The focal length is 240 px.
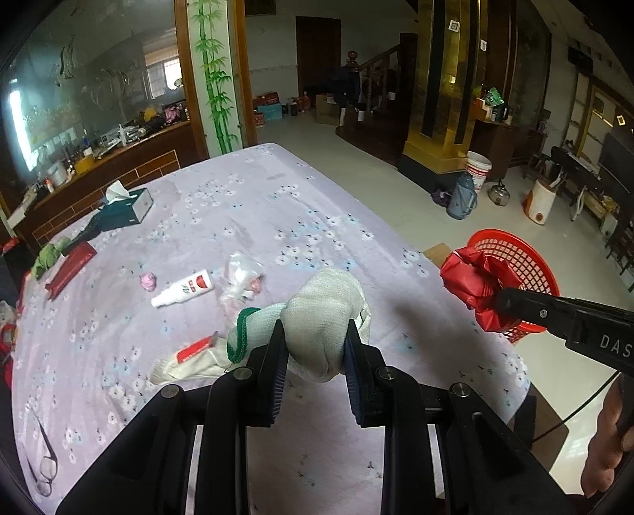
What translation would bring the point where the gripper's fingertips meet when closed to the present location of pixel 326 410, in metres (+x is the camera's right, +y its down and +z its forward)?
(0.011, 0.113, 0.082)

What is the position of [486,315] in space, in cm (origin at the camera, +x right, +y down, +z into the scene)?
(11.8, 3.6, 13.5)

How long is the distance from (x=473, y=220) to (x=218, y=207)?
1928 mm

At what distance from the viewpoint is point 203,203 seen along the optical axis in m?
0.490

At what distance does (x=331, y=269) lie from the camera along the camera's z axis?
0.423 ft

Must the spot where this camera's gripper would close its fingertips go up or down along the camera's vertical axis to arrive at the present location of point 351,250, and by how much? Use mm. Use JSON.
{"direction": "up", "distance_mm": 53}

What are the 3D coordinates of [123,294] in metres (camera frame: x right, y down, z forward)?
(-0.325, 0.053, 0.316)

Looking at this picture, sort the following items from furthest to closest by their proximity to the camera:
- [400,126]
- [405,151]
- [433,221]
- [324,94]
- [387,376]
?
[324,94], [400,126], [405,151], [433,221], [387,376]

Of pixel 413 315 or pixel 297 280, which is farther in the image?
pixel 297 280

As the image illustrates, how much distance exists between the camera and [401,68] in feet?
7.836

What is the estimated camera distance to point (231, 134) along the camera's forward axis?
3.665ft

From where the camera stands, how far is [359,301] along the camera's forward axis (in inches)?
4.74

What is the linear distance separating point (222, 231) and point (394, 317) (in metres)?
0.322

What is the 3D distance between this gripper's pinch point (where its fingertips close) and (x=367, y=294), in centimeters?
19.2

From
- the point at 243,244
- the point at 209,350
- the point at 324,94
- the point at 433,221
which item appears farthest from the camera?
the point at 324,94

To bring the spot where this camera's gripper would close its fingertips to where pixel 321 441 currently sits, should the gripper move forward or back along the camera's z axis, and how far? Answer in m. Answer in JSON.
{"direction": "forward", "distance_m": 0.059}

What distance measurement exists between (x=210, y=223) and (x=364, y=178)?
75.37 inches

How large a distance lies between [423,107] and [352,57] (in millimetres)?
1503

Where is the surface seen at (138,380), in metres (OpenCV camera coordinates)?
(-0.227, 0.150, 0.223)

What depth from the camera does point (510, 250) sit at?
0.355 metres

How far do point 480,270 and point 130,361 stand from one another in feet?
1.321

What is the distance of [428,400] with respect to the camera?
0.217 ft

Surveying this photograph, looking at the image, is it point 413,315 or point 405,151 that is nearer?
point 413,315

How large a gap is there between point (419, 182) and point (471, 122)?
788 millimetres

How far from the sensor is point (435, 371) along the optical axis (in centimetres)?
22.9

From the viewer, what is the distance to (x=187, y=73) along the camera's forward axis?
2.271ft

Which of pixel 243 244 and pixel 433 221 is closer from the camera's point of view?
pixel 243 244
